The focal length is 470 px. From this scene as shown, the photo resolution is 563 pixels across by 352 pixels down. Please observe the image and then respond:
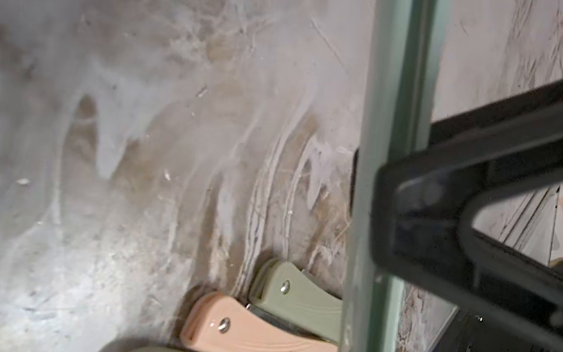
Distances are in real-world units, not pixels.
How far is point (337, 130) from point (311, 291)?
70 millimetres

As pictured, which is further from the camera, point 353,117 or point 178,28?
point 353,117

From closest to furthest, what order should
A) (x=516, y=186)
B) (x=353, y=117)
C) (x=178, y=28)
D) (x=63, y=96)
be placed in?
(x=516, y=186)
(x=63, y=96)
(x=178, y=28)
(x=353, y=117)

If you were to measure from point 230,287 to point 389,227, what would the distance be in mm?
128

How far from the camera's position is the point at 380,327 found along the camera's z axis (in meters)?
0.083

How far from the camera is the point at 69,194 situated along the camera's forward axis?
138mm

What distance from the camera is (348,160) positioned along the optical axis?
0.751 feet

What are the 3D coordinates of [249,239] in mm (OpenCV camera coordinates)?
(-12, 25, 191)

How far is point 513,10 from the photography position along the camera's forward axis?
352 millimetres

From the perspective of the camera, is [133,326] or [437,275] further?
[133,326]

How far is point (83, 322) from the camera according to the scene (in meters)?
0.145

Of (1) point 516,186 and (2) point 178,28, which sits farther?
(2) point 178,28

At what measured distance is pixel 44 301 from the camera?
13.7cm

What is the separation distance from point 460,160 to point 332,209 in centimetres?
16.2

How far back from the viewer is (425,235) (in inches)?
2.72

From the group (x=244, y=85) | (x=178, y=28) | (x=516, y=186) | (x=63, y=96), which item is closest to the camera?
(x=516, y=186)

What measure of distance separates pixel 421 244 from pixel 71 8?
0.108 metres

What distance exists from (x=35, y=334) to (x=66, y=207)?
0.034 m

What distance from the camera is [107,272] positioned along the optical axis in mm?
149

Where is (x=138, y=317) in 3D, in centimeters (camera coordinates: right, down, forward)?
(-4.6, 4.5, 15.9)

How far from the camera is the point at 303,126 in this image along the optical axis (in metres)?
0.202

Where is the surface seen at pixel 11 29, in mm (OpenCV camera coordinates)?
(-60, -30, 126)

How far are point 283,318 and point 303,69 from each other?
0.099m
